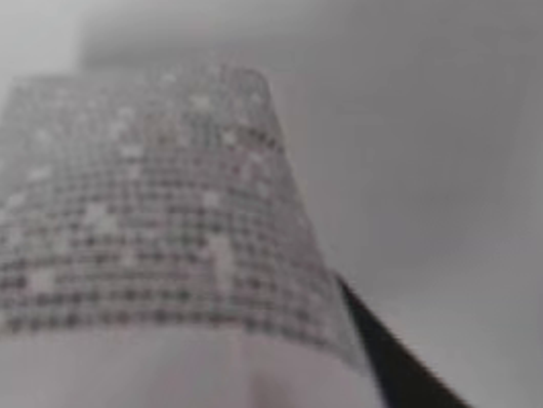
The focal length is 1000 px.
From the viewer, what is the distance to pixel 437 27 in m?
0.180

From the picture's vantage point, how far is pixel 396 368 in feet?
0.320

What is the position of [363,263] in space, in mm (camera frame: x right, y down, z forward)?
(18, 12, 203)

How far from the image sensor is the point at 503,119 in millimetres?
190

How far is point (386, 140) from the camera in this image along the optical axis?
19.0cm

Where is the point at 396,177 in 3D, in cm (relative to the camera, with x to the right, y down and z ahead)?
(2.3, -0.5, 19.4)

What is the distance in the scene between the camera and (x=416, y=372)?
9.8 centimetres

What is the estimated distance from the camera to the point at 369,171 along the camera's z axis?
193 mm

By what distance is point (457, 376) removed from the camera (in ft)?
0.720

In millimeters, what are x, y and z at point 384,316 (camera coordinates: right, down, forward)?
(22, 23, 210)

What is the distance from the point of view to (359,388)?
92 mm

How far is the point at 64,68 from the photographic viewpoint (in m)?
0.176
